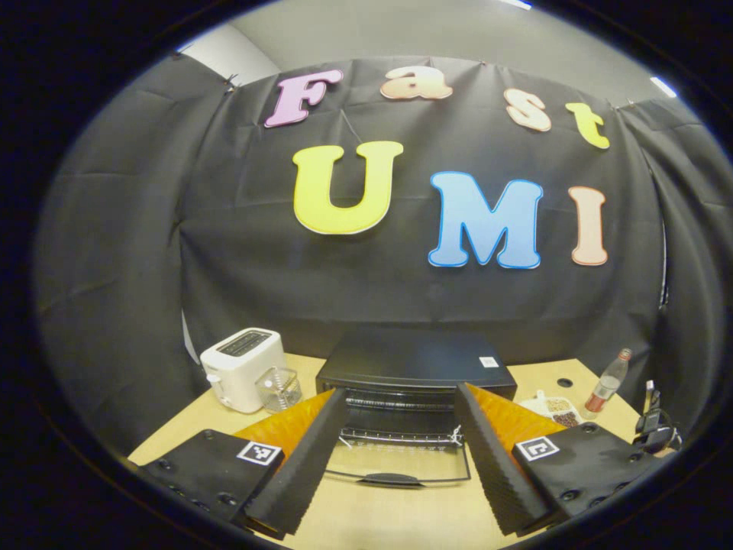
In this image, is the white toaster at x=243, y=368 over 80 cm away from the camera? (Y/N)
Answer: N
Verify: the spot at pixel x=185, y=270 has smaller depth from the camera than the wooden table at x=562, y=372. (Y/N)
Answer: N
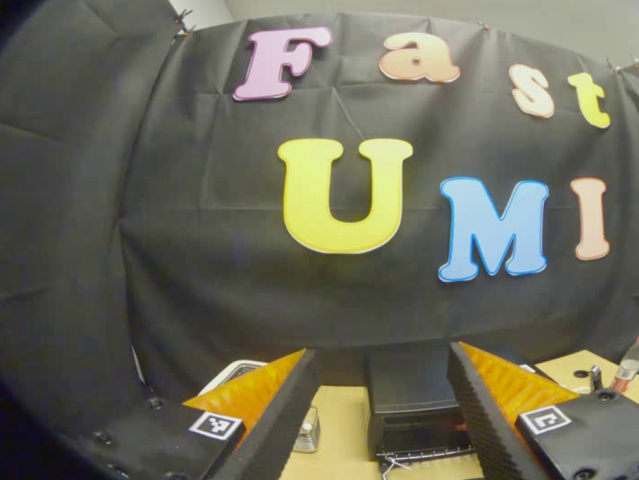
In this image, is the oven at x=411, y=395 over 70 cm away from the camera? (Y/N)
Answer: N
Verify: the spot at pixel x=248, y=396 has smaller depth from the camera than the spot at pixel x=427, y=110. (Y/N)
Answer: Y
